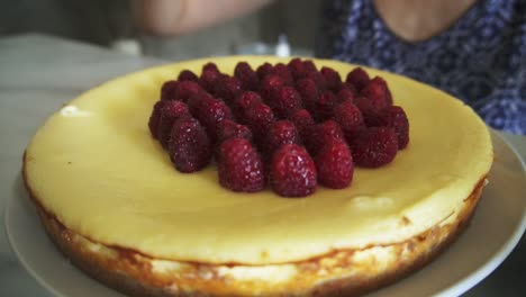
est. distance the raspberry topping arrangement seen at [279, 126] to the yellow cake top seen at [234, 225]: 2 in
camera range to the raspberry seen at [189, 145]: 17 in
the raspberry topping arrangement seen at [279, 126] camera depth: 16 in
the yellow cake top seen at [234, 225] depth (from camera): 15 in
